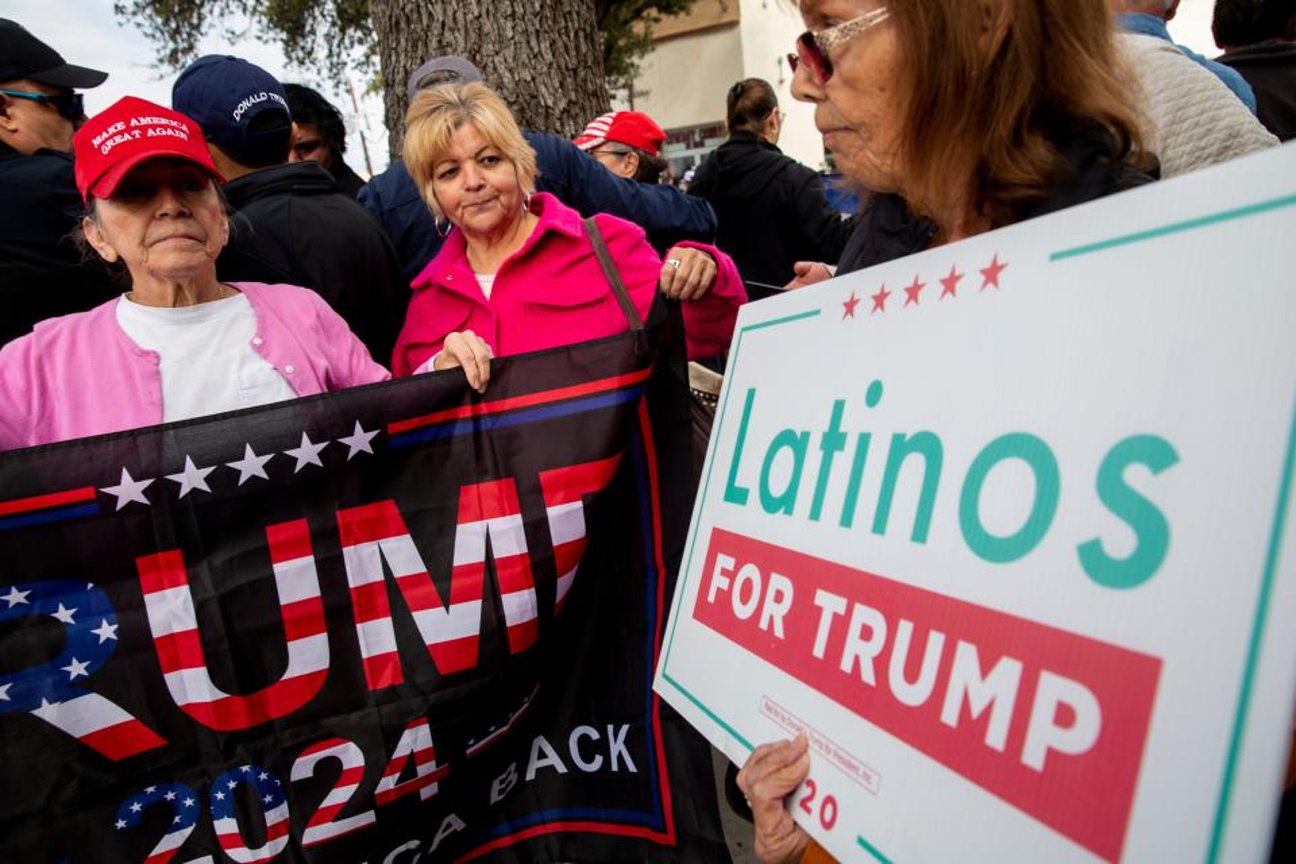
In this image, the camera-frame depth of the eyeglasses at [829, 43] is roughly 0.87 meters.
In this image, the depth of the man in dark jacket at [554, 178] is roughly 1.79 meters.
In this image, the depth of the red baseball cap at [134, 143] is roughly 1.18 meters.
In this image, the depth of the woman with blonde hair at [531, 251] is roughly 1.43 meters.
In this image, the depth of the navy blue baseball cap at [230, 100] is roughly 1.46 meters.
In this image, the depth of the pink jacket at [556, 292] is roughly 1.40 meters.
